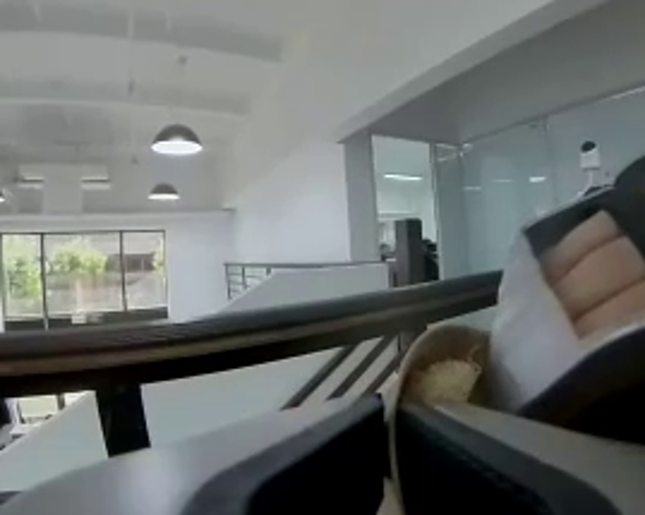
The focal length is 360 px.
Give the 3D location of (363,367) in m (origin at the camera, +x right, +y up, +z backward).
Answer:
(0.266, -0.759, -2.442)

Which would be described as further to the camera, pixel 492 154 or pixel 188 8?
pixel 492 154

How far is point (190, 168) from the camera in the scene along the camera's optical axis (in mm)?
6810

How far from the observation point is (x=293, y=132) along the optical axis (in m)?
4.148

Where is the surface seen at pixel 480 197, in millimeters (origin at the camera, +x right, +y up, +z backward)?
(2059, 771, -4386)

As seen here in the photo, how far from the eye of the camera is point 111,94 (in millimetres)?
4778

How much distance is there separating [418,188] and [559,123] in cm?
197.9

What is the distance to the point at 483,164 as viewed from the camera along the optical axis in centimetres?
429.1

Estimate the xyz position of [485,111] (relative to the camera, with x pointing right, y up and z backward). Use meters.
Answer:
(2.007, 1.826, -3.982)

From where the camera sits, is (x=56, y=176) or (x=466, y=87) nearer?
(x=466, y=87)

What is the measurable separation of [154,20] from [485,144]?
4386 millimetres

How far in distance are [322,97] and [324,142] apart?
0.572 metres

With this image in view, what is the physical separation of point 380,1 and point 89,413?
338.3cm

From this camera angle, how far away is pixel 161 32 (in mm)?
3735

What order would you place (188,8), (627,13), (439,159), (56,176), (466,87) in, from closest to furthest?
1. (627,13)
2. (188,8)
3. (466,87)
4. (439,159)
5. (56,176)

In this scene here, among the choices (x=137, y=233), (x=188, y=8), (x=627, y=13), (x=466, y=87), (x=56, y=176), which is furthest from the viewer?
(x=137, y=233)

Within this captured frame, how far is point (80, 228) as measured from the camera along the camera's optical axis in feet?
21.157

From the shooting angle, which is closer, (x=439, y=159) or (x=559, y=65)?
(x=559, y=65)

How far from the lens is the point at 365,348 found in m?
2.473

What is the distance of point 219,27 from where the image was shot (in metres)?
3.908

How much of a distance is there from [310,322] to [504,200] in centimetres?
420.4

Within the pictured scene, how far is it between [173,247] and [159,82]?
3.275 metres

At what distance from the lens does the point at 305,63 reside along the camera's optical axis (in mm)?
3796
